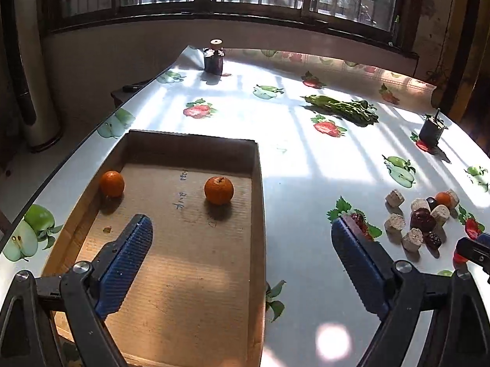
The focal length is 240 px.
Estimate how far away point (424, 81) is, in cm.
120.4
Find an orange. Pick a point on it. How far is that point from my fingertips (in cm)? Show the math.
Where the fingertips would meet: pixel (241, 211), depth: about 13.1 cm
Orange: pixel (218, 188), depth: about 27.3 cm
Ahead = object depth - fingertip depth = 27.3 - 13.1 = 14.2 cm
Right of the fingertips: about -2.7 cm
Down from the fingertips: about 1.0 cm
Distance = sqrt(ahead^2 + right^2 + down^2) = sqrt(14.2^2 + (-2.7)^2 + 1.0^2) = 14.5 cm
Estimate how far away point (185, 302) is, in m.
0.184
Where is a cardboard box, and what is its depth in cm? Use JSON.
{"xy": [190, 316], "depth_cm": 17.3}
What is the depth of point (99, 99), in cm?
152.9
